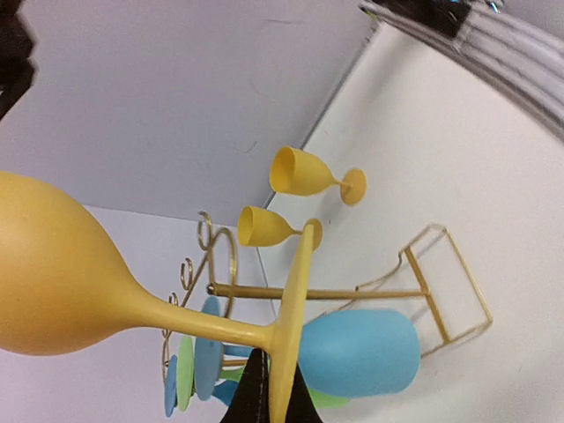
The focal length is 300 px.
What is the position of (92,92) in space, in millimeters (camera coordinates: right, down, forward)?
(-409, -257, 557)

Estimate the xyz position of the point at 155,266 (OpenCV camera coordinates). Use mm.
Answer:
(-314, 159, 745)

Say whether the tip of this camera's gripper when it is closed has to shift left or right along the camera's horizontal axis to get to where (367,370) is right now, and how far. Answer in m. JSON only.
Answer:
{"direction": "right", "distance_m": 0.070}

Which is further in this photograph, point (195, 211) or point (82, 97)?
point (195, 211)

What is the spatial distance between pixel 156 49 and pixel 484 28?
61.1 cm

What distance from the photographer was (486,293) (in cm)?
31.2

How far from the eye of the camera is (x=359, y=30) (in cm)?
61.0

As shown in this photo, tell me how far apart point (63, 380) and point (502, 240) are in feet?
2.613

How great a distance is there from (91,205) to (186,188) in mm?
297

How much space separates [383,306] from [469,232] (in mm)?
194

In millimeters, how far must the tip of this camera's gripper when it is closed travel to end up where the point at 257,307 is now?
742

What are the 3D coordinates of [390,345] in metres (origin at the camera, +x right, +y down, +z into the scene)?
(0.091, 0.109, 0.206)

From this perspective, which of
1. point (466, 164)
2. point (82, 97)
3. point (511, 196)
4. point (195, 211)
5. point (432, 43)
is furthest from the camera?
point (195, 211)

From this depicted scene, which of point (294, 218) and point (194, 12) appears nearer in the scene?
point (194, 12)

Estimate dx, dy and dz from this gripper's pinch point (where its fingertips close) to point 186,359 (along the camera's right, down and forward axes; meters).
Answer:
(-0.078, 0.084, 0.146)

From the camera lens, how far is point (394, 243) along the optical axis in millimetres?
471

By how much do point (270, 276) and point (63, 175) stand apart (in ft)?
2.104

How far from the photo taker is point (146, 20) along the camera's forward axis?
49.1cm

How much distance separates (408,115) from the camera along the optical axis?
18.60 inches

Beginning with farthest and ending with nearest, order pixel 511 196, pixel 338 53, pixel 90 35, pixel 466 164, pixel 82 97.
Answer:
pixel 338 53 > pixel 82 97 > pixel 90 35 > pixel 466 164 > pixel 511 196

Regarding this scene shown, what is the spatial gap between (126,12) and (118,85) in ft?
0.547

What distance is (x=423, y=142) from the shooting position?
0.441 metres

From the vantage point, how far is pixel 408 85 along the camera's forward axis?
1.563 ft

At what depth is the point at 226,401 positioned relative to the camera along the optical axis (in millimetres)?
297

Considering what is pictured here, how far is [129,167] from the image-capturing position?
0.727 meters

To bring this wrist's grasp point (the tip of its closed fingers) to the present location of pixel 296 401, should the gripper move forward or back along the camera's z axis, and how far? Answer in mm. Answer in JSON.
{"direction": "back", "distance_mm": 31}

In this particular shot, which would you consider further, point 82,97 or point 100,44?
point 82,97
